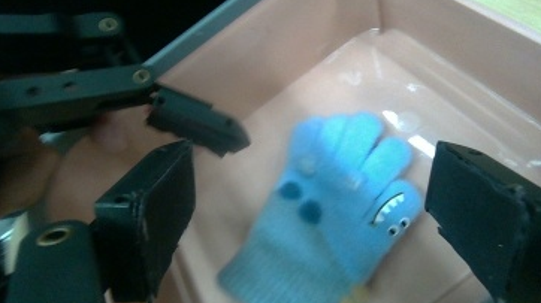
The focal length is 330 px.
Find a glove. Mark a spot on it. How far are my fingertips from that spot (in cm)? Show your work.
Where the fingertips would meet: pixel (304, 164), depth ≈ 11.2 cm
Glove: pixel (337, 214), depth ≈ 17.8 cm
Forward = object depth − fingertip depth = 17.8 − 11.2 = 6.6 cm
Right of the fingertips ≈ 2.3 cm
Down from the fingertips ≈ 3.1 cm
Straight-line distance = √(forward² + right² + down²) = √(6.6² + 2.3² + 3.1²) = 7.6 cm
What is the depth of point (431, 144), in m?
0.201
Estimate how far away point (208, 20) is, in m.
0.195
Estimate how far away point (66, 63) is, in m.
0.124
